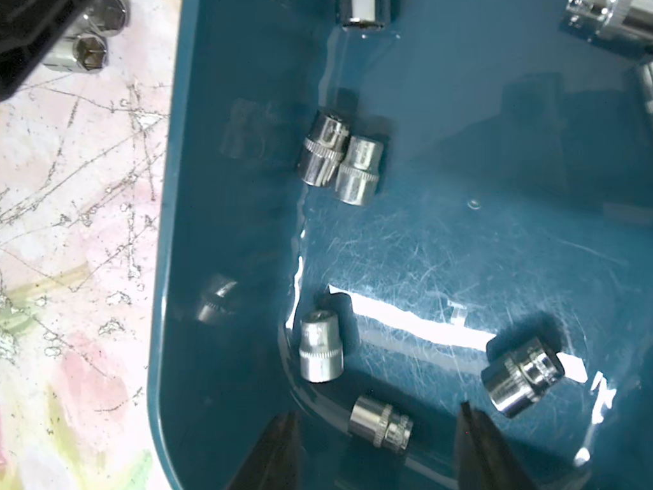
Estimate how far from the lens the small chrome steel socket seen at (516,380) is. ~15.5 centimeters.
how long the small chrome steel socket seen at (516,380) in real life ~2.8 centimeters.
